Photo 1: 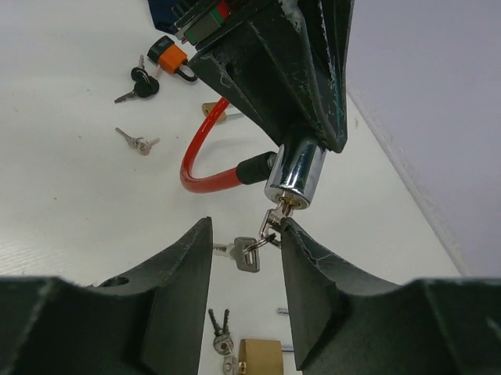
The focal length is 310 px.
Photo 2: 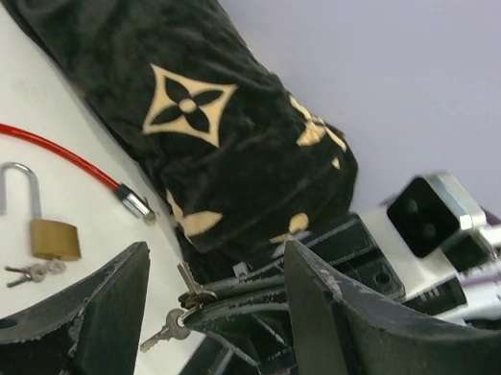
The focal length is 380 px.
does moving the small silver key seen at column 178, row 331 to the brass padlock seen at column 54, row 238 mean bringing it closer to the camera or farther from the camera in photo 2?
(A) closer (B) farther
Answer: (B)
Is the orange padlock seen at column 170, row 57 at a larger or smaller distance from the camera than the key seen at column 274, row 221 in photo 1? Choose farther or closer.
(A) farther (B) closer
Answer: (A)
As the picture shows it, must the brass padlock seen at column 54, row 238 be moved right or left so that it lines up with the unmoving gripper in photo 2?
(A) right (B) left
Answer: (A)
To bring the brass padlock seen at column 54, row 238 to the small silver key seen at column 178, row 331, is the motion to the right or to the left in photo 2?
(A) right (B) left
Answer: (A)
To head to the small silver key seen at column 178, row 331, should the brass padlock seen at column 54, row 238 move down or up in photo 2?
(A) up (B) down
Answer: (B)
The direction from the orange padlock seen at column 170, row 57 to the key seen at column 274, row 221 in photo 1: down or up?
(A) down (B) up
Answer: (A)
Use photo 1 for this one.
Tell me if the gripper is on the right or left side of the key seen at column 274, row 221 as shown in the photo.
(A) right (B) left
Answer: (B)
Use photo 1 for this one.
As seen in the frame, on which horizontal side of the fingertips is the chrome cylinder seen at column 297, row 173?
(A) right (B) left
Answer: (A)
